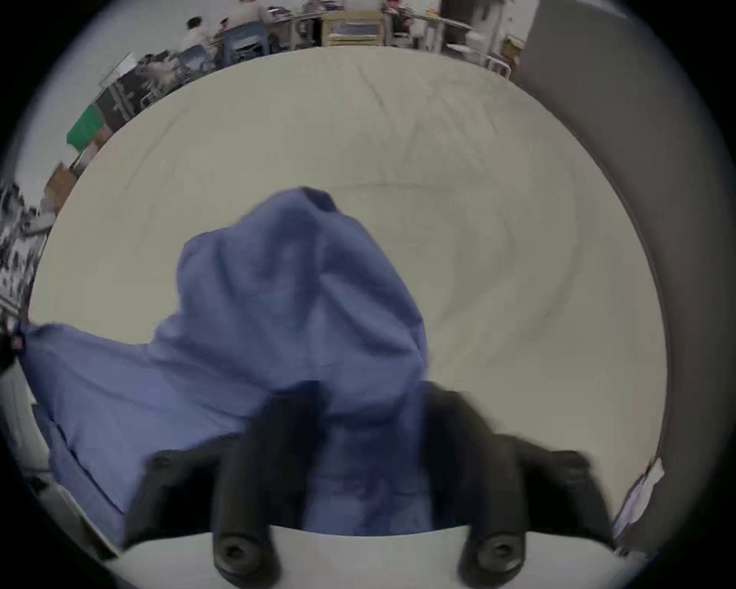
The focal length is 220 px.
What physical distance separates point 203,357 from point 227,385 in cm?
1.7

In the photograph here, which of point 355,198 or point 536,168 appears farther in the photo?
point 536,168

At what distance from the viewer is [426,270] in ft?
0.461

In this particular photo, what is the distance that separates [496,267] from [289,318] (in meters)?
0.147

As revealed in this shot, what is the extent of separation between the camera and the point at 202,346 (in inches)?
2.91

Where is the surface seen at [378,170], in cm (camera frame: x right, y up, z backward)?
(0.9, 10.8, -17.0)

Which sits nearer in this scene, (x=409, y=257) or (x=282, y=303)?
(x=282, y=303)

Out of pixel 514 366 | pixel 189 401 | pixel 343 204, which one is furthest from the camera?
pixel 343 204

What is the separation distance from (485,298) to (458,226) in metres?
0.060

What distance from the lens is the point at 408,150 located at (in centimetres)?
18.3

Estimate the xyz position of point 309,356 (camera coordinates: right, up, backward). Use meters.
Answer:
(-0.021, -0.022, -0.075)

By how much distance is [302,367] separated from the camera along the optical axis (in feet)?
0.244

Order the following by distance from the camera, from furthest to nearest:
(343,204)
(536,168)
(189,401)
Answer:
1. (536,168)
2. (343,204)
3. (189,401)

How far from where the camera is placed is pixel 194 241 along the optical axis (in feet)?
0.446

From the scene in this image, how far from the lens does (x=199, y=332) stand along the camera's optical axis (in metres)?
0.075

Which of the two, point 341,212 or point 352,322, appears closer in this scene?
point 352,322

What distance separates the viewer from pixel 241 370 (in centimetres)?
7.4

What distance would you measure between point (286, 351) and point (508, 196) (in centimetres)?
23.2

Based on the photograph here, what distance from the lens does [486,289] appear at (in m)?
0.139

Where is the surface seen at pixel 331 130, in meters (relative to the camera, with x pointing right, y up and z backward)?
(-0.039, 0.175, -0.189)

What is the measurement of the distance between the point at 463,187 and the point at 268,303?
0.609ft

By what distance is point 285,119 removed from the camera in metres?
0.198

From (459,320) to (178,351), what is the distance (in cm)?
15.6
